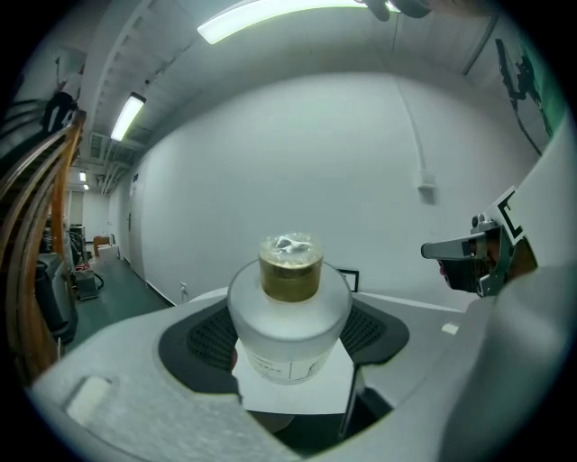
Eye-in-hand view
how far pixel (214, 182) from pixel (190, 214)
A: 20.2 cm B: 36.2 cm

B

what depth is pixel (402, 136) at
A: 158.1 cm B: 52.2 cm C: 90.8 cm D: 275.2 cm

B

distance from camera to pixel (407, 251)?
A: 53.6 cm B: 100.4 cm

A

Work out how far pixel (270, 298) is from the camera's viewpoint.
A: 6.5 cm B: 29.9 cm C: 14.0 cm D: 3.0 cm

A

